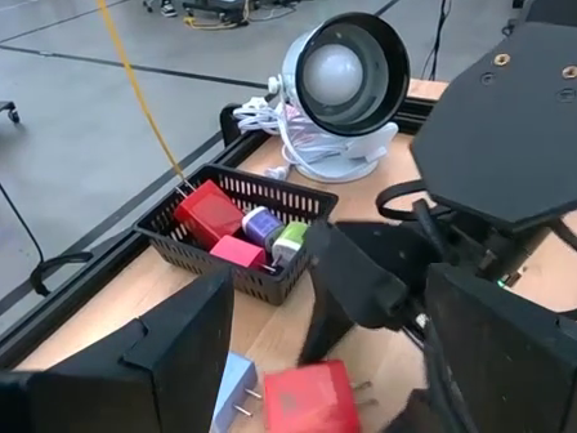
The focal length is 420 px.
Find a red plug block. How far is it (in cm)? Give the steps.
Pixel: (309, 396)
Edge pixels: (264, 407), (353, 395)
Size in pixels = sqrt((353 - 264)^2 + (407 - 395)^2) = 90 px
Physical size ≈ 5.6 cm
Distance from the camera = focal length * physical size / size in pixels = 420 * 5.6 / 90 = 26.1 cm
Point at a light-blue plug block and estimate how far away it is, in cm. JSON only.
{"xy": [238, 380], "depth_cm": 27.5}
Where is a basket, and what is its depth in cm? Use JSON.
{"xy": [295, 202], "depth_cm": 40.1}
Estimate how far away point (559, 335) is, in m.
0.067
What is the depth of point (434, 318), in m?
0.101
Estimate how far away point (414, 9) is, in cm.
382.8
